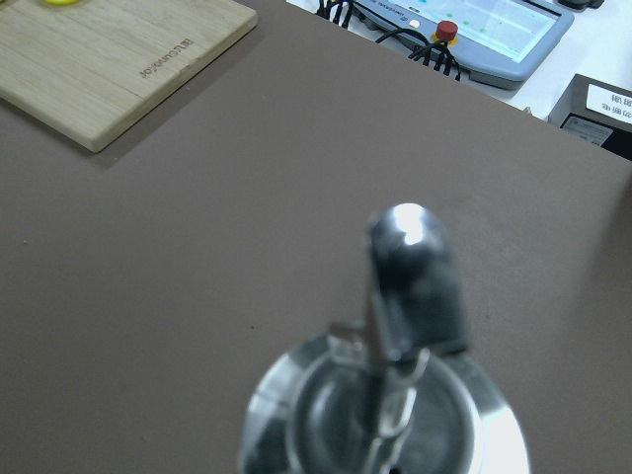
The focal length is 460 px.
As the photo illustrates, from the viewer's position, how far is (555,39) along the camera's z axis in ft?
2.179

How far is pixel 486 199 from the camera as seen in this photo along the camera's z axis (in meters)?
0.401

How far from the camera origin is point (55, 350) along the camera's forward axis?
30.3cm

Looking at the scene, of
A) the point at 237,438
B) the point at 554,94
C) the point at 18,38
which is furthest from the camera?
the point at 554,94

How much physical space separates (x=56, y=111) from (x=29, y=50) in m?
0.094

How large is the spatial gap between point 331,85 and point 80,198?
10.21 inches

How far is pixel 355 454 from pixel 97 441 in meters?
0.175

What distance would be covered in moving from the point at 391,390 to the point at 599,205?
1.091 ft

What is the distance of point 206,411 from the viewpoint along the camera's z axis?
0.290 m

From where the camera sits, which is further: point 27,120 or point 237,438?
point 27,120

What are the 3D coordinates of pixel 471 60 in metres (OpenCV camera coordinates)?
(0.210, -0.238, 0.621)

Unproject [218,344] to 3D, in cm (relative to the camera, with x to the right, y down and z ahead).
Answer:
(-6.8, 7.5, 31.4)

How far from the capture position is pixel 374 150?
42.3cm

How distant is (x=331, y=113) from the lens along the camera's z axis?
44.5cm

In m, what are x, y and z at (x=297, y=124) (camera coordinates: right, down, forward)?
(-0.018, -0.105, 0.433)

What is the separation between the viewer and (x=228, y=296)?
1.095 feet

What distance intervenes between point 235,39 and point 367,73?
145 mm

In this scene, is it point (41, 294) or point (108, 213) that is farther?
point (108, 213)

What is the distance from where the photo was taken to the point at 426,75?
487 millimetres

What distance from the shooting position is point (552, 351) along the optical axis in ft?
1.083

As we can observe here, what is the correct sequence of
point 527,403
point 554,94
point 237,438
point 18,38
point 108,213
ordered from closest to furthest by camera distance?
1. point 237,438
2. point 527,403
3. point 108,213
4. point 18,38
5. point 554,94

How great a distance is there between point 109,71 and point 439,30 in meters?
0.432

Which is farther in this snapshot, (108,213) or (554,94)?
(554,94)
